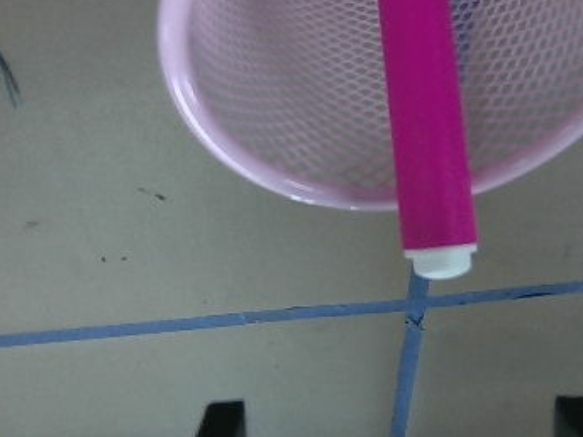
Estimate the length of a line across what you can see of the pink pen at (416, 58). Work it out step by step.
Actual size ≈ 1.3 cm
Endpoints: (383, 62), (456, 55)
Size in the image = √((456 - 383)² + (62 - 55)²) = 73 px
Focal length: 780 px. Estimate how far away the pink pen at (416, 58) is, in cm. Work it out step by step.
Depth = focal length × actual size / size in the image = 780 × 1.3 / 73 = 13.9 cm
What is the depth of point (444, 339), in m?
0.41
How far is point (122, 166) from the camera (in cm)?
29.2
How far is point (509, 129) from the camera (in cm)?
17.3
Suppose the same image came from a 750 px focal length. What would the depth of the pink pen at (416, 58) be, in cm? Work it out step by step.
Depth = focal length × actual size / size in the image = 750 × 1.3 / 73 = 13.4 cm
